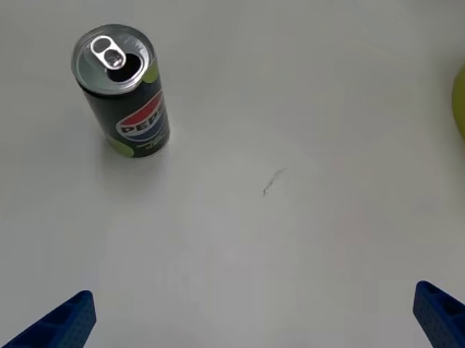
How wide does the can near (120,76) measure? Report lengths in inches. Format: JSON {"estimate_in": 1.9}
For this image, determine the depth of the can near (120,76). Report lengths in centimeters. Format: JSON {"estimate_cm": 26.1}
